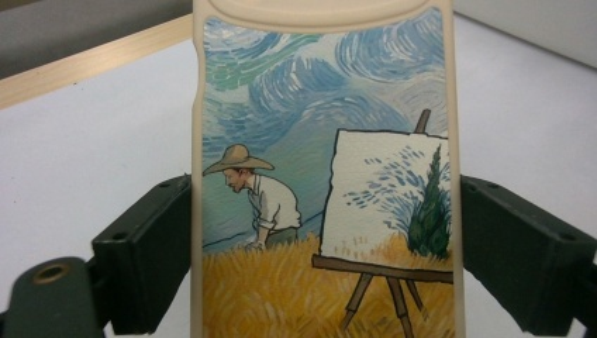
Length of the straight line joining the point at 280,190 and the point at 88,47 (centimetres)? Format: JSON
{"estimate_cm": 190.6}
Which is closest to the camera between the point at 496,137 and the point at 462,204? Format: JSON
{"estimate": "point at 462,204"}
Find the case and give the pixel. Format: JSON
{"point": [324, 141]}
